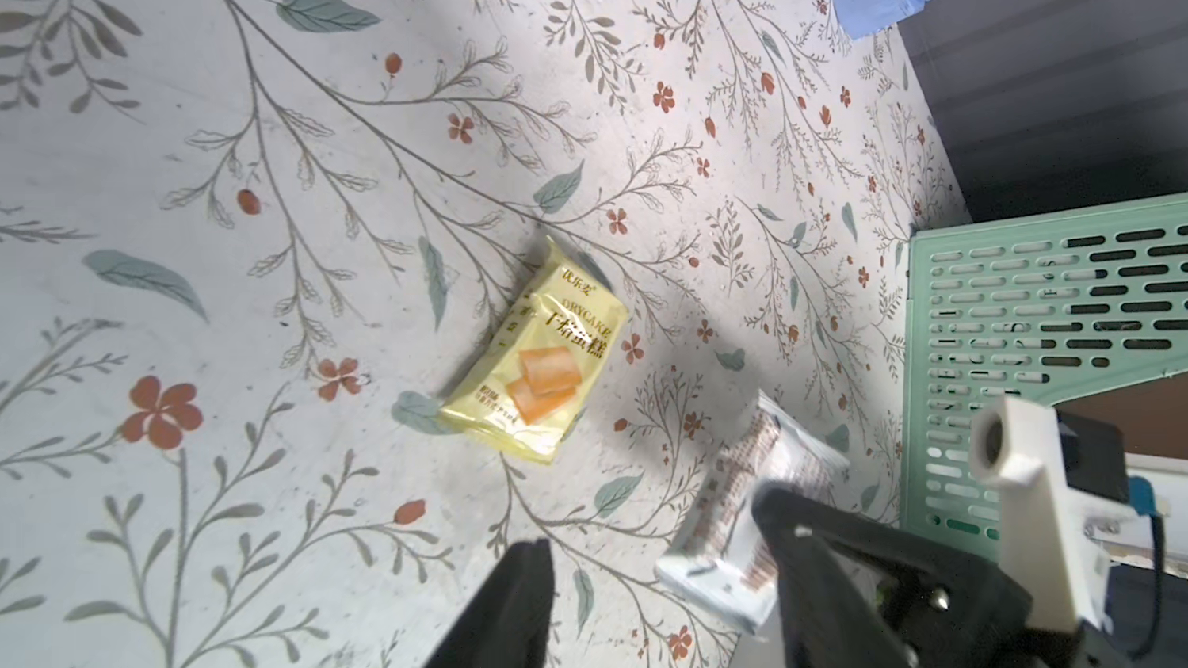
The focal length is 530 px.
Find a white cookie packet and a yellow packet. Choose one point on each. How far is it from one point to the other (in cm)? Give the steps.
White cookie packet: pixel (715, 565), depth ≈ 19.9 cm
Yellow packet: pixel (519, 399), depth ≈ 21.4 cm
Gap across the image ≈ 9.4 cm
Depth gap = 21.4 - 19.9 = 1.5 cm
Straight-line distance = sqrt(gap across the image^2 + depth gap^2) = sqrt(9.4^2 + 1.5^2) = 9.5 cm
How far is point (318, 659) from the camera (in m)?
0.177
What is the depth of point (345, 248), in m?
0.194
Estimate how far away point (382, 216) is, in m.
0.203
